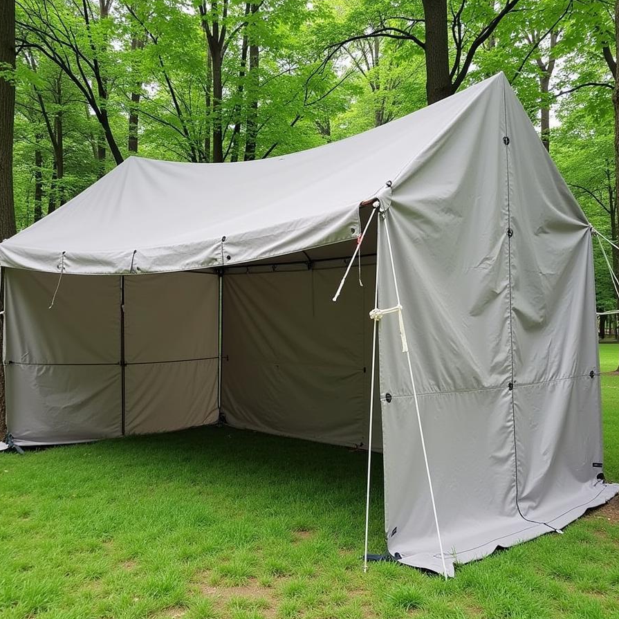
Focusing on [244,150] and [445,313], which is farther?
[244,150]

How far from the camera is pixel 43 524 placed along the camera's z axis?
133 inches

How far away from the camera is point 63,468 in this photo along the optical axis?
4.72 meters

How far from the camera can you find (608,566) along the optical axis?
2.78 meters

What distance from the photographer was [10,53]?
5684 mm

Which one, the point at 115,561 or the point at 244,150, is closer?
the point at 115,561

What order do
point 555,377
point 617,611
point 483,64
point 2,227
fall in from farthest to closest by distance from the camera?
1. point 483,64
2. point 2,227
3. point 555,377
4. point 617,611

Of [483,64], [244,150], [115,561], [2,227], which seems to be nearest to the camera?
[115,561]

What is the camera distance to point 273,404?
255 inches

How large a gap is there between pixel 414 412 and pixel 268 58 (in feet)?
32.2

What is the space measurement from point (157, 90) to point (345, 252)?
372 inches

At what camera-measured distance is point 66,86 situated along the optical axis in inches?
515

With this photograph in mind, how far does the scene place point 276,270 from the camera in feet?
20.8

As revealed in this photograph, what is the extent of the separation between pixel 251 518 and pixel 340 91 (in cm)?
897

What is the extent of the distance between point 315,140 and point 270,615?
10288 millimetres

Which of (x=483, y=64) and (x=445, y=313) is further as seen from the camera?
(x=483, y=64)

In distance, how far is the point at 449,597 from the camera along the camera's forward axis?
243cm

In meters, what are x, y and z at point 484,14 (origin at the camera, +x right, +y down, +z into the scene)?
(2.53, -4.27, 7.76)

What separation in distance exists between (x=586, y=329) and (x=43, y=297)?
518cm

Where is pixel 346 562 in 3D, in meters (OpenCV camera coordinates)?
(0.19, 1.34, 2.82)

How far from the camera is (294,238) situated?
307cm

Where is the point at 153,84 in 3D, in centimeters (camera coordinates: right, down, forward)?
(-359, -519, 1222)

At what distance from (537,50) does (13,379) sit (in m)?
8.56
